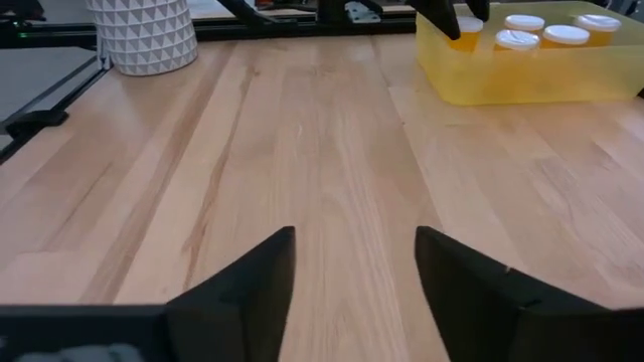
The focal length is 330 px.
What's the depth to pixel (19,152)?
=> ~345 mm
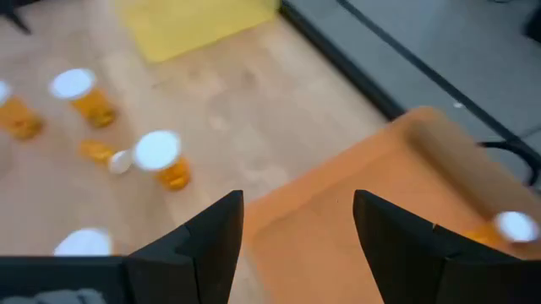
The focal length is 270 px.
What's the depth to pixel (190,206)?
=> ~312 mm
